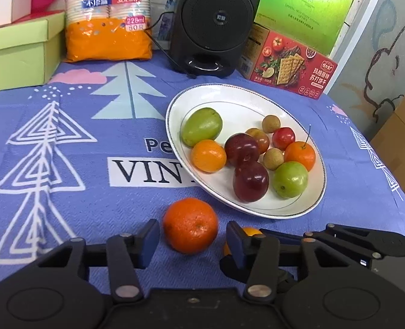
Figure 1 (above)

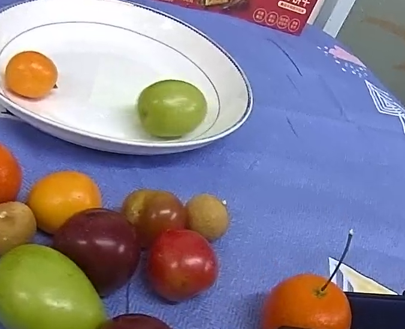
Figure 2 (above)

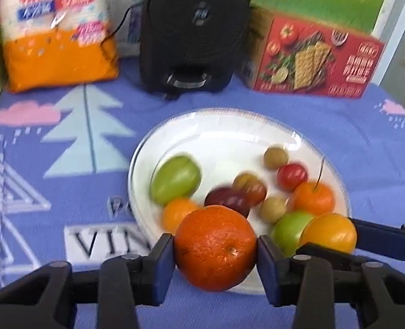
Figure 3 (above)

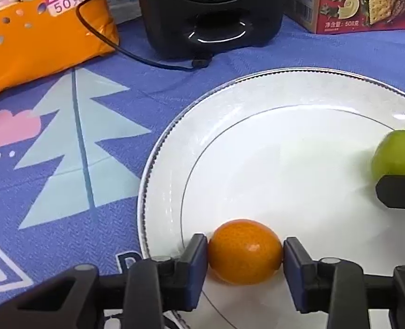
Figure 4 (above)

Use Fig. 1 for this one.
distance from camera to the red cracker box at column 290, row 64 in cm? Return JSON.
{"answer_cm": 38.6}
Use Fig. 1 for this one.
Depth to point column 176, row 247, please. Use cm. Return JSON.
{"answer_cm": 14.5}
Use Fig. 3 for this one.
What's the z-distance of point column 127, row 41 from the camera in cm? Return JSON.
{"answer_cm": 46.3}
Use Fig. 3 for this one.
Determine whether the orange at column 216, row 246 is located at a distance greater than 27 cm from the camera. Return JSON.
{"answer": false}
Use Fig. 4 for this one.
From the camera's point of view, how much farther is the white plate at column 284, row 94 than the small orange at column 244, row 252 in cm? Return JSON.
{"answer_cm": 8.6}
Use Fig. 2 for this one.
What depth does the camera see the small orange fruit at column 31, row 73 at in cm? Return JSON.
{"answer_cm": 25.9}
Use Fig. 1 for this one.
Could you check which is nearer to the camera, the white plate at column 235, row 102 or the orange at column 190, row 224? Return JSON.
{"answer": "orange"}
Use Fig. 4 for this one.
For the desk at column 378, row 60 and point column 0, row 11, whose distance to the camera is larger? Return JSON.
{"answer": "desk at column 378, row 60"}
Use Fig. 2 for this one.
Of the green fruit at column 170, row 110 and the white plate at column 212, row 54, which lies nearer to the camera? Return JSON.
{"answer": "green fruit"}
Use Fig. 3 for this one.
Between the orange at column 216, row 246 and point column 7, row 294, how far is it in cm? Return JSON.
{"answer_cm": 8.4}
